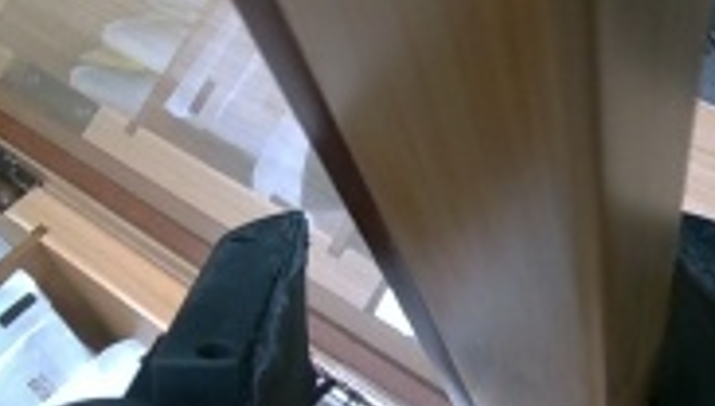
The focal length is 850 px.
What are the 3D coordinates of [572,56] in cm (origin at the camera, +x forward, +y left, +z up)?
(4.4, -1.1, 0.8)

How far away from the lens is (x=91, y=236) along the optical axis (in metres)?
0.211

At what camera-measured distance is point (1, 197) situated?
226 millimetres

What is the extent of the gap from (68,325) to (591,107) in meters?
0.198

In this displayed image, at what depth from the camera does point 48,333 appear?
21.2 centimetres

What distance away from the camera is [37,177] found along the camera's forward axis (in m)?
0.221

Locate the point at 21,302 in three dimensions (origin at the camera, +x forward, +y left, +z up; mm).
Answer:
(209, 81, -24)

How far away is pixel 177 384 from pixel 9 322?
0.153 meters

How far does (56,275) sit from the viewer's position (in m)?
0.216

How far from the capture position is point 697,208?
287 mm

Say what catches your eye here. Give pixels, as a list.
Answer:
- frame post (494, 40)

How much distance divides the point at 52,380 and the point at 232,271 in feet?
0.472

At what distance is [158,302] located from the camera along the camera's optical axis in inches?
7.68

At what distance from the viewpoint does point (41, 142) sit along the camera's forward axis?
219mm
